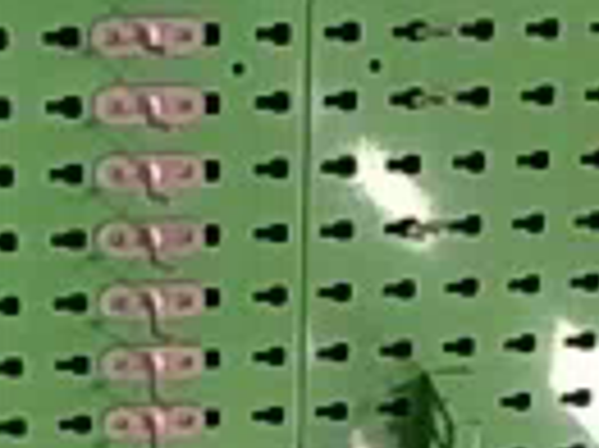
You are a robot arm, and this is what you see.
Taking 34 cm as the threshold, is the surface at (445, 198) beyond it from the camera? Yes
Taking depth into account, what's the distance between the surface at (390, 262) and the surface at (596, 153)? 18.0 cm
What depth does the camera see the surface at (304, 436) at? 80.3 cm
